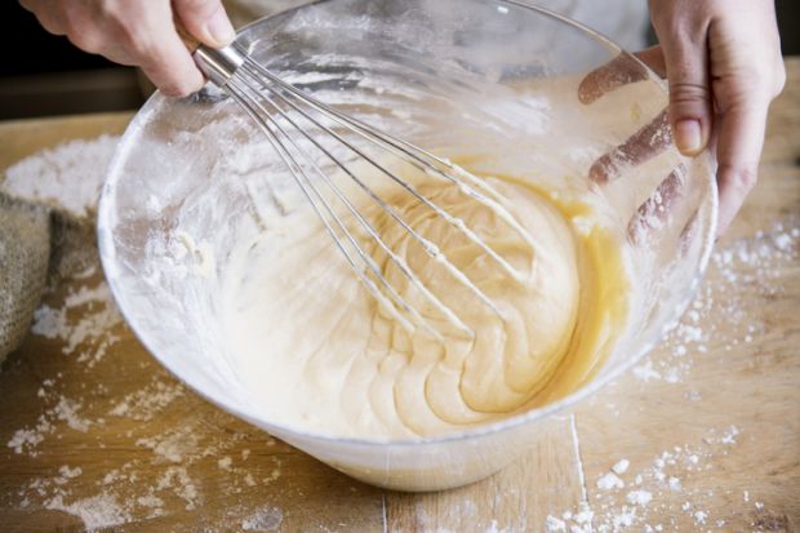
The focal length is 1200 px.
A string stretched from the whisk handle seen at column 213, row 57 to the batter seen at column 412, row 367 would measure 6.5 inches.
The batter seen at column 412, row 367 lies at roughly 21.6 inches from the camera.
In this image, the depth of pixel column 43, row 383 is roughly 23.3 inches.
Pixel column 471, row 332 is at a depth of 21.5 inches.
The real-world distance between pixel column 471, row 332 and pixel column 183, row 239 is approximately 5.5 inches.
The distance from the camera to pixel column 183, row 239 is 21.8 inches.
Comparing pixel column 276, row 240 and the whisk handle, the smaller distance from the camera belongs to the whisk handle.
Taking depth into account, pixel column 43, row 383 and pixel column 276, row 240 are 5.3 inches apart.
